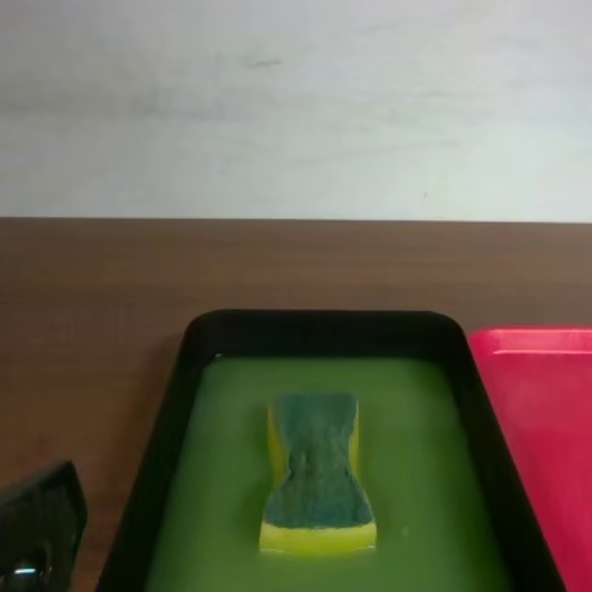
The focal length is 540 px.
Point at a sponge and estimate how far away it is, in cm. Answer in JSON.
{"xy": [318, 523], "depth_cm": 25.2}
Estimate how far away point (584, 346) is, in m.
0.422
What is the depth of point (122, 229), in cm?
58.4
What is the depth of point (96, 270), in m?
0.505
